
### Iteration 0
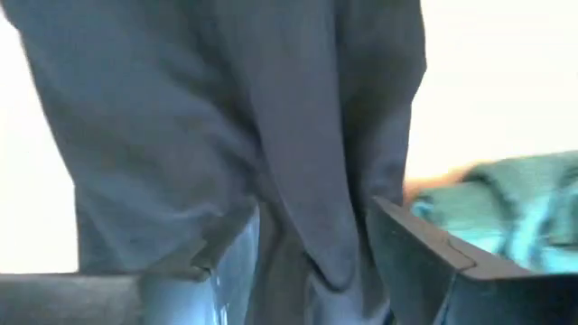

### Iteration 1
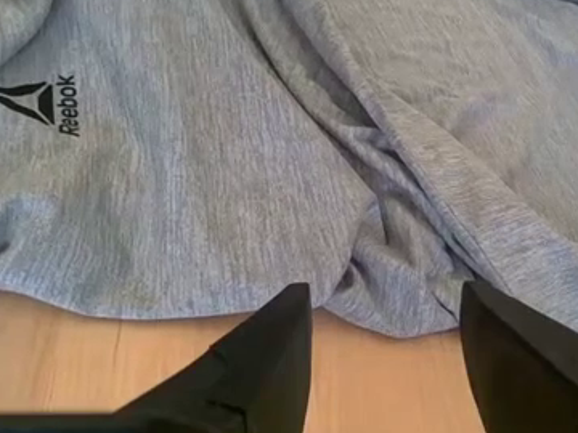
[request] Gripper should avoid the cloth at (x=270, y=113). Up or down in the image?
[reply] down
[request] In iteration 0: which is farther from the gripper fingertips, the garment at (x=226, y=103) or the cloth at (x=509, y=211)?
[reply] the cloth
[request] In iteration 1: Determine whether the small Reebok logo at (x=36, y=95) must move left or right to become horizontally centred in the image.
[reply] right
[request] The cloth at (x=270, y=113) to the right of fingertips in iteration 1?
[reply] no
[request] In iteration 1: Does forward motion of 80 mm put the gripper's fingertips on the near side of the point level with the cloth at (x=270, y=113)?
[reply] yes
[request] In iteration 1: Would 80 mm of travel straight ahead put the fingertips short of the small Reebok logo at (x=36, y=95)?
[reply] yes
